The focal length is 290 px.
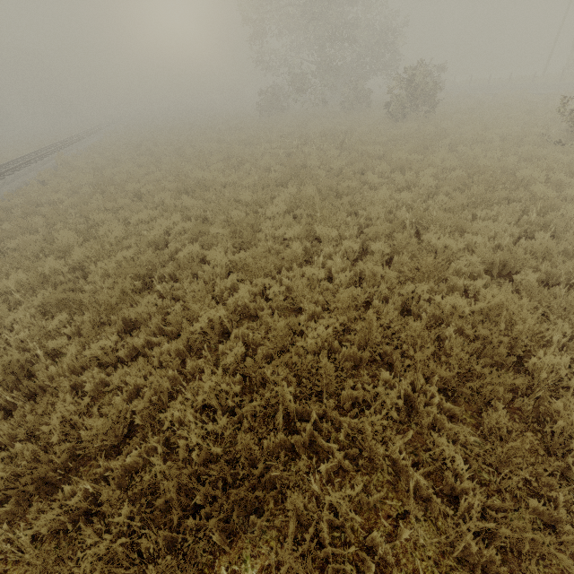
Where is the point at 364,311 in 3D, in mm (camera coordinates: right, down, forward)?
(1375, 437, 5086)

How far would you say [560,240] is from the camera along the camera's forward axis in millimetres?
6133

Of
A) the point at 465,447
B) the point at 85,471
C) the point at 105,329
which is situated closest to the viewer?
the point at 465,447

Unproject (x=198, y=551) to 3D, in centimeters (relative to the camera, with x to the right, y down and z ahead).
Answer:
(-84, 252, 273)

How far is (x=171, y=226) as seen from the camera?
8.18m

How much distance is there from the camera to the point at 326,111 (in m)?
25.5

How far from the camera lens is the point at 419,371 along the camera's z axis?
11.3 ft

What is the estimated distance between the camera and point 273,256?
6875mm

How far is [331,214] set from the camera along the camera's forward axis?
7801mm

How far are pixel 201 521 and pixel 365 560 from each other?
152cm

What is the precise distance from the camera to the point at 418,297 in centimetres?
516

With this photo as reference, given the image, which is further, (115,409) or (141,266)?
(141,266)

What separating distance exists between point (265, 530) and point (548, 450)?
311 cm

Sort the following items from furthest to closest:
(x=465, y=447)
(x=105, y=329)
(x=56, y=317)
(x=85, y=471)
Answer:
1. (x=56, y=317)
2. (x=105, y=329)
3. (x=85, y=471)
4. (x=465, y=447)

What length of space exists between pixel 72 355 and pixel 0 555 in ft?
8.13

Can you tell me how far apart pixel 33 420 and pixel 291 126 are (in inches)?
939

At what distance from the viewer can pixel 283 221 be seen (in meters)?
7.54

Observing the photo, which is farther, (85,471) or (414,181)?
(414,181)

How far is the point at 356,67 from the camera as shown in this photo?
28.4m

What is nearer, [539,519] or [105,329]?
[539,519]

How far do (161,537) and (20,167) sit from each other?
23734mm
